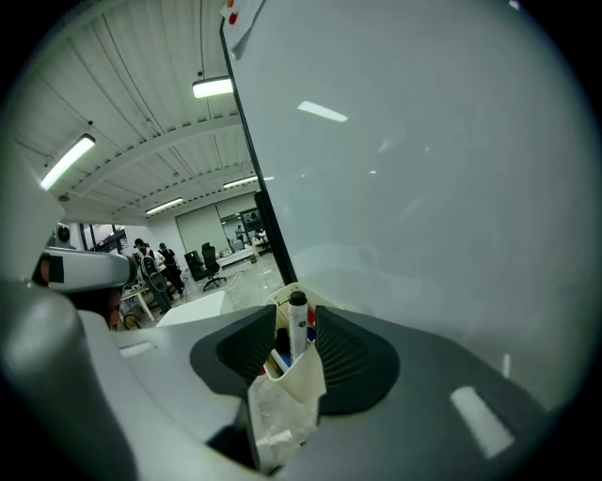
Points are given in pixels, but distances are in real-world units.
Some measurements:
The estimated distance from the point at (278, 176) to the point at (186, 180) is 4.03 m.
As the crow flies, the point at (178, 238) to the point at (183, 264) is 0.81 m.
The photo places the point at (277, 238) at a depth of 0.24 m.
